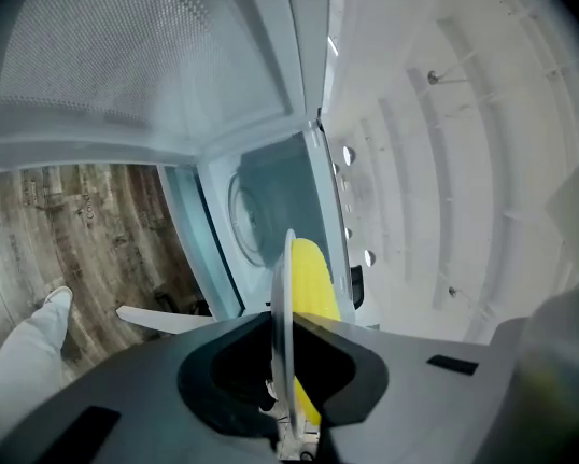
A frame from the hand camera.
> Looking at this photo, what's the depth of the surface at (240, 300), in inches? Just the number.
13.3
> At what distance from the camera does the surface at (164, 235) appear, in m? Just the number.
0.891
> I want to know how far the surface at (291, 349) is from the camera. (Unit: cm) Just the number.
8.6
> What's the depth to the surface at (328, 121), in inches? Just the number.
175.4
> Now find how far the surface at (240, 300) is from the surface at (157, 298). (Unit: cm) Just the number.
80.1
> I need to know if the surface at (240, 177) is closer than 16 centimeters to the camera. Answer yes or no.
no
